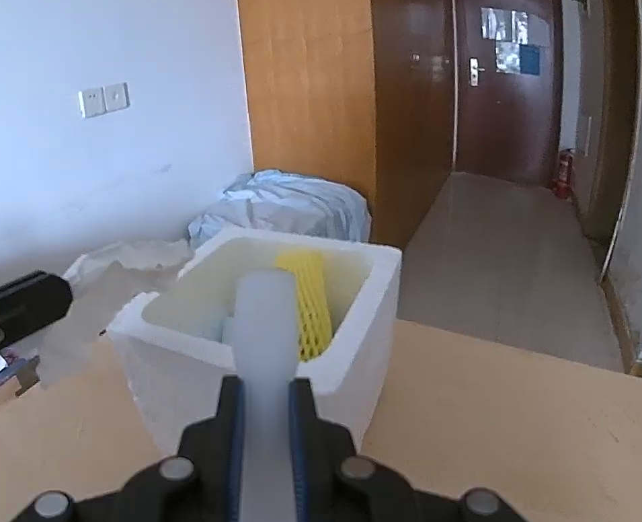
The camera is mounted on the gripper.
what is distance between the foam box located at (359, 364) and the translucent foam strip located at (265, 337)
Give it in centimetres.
13.2 cm
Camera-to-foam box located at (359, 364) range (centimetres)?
24.8 cm
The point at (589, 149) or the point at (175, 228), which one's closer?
The point at (175, 228)
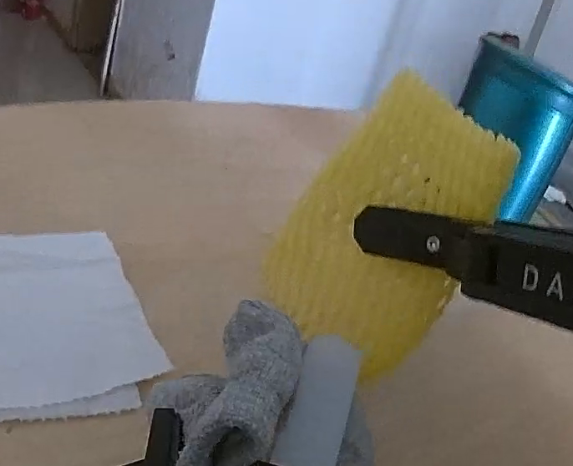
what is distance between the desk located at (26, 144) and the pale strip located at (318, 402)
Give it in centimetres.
26.3 cm
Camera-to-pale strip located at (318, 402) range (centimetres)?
14.9 cm
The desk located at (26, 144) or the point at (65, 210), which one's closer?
The point at (65, 210)
